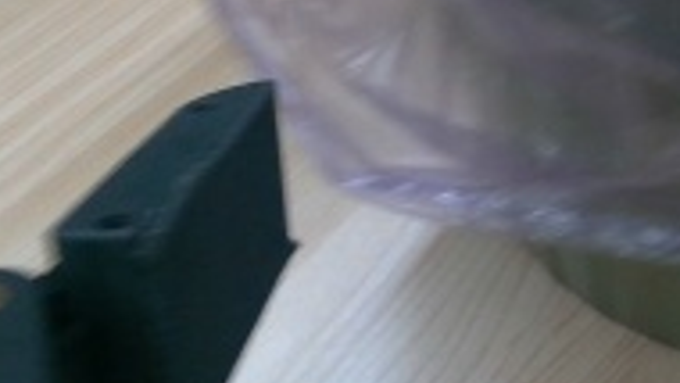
1. Depth to the spot at pixel (177, 370), please.
Close to 73 mm.
2. Find the depth of the spot at pixel (162, 8).
It's roughly 336 mm from the lens.
3. Is it more than 50 mm from the camera to the spot at pixel (112, 245)? Yes or no?
Yes.
4. Which is further into the scene, the spot at pixel (212, 80) or the spot at pixel (384, 230)?
That would be the spot at pixel (212, 80).
5. Depth estimate for the spot at pixel (381, 338), please.
The camera is 225 mm from the spot at pixel (381, 338).
